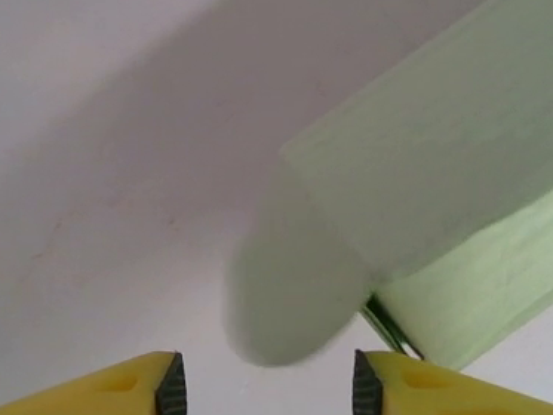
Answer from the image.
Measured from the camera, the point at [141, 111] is 211 millimeters away.
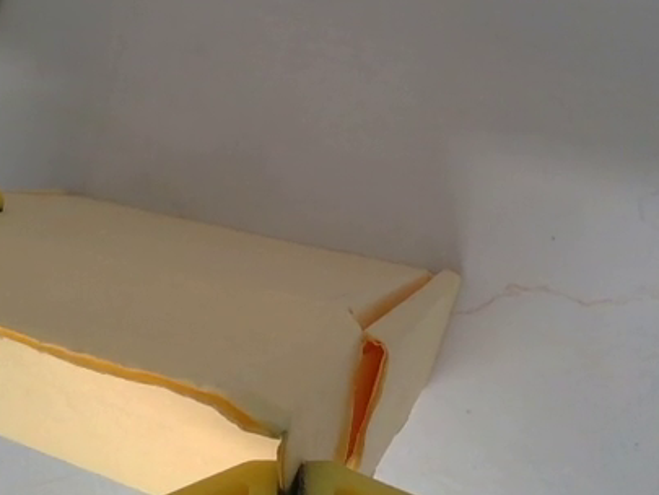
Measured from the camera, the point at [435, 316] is 180 millimeters away.
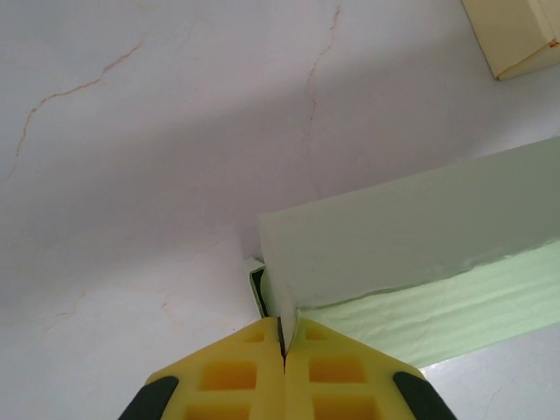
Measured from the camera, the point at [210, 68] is 203 millimeters away.
